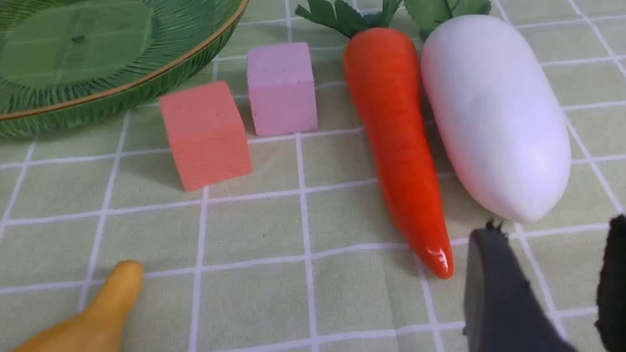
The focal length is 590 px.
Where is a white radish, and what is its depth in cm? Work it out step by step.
Location: (501, 116)
Edge pixels: (443, 143), (553, 92)
Span in the image = √((553 − 443)² + (143 − 92)²) = 121 px
Physical span ≈ 6.0 cm
Depth = focal length × physical span / span in the image = 590 × 6.0 / 121 = 29.3 cm
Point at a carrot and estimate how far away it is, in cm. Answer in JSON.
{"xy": [379, 52], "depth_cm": 33.3}
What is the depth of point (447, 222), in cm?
29.1
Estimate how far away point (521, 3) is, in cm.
43.3
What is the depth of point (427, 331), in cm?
25.1
